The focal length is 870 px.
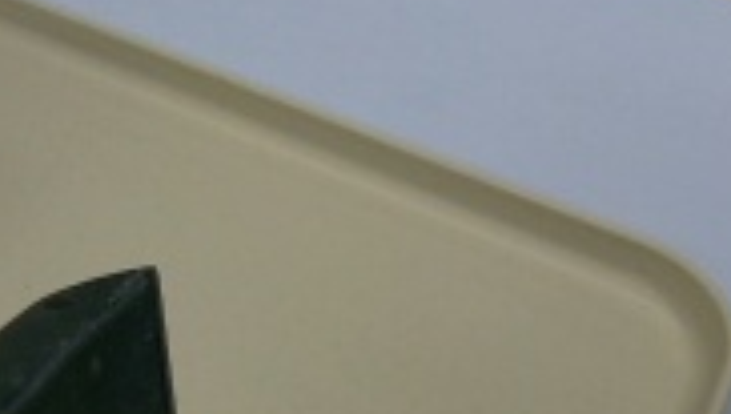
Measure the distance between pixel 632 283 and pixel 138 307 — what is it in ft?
0.497

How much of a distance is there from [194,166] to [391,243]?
6.3 cm

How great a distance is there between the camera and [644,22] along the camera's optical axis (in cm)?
35.0

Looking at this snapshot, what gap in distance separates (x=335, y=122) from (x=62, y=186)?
7.5cm

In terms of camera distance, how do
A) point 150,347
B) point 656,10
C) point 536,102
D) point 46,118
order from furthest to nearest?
point 656,10
point 536,102
point 46,118
point 150,347

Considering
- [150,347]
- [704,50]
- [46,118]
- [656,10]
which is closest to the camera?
[150,347]

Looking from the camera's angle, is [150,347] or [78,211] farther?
[78,211]

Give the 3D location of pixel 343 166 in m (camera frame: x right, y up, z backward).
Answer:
(-0.005, 0.011, -0.253)

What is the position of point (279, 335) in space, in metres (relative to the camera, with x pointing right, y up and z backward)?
(-0.019, -0.029, -0.202)

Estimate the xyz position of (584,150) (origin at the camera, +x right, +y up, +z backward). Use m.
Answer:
(0.070, 0.018, -0.272)

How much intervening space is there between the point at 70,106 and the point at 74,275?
77 millimetres

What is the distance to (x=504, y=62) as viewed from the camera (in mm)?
317

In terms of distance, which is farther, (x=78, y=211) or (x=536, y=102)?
(x=536, y=102)

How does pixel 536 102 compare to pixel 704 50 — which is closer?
pixel 536 102

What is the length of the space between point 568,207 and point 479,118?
68 mm

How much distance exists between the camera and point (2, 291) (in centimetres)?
21.2

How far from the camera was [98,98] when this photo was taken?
0.279m

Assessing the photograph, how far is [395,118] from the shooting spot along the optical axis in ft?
0.931

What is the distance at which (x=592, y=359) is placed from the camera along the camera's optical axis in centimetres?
19.7

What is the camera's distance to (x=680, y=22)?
1.153 feet

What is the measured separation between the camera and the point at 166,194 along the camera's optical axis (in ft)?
0.797

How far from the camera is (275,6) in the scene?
34.6cm

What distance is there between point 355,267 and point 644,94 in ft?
0.468
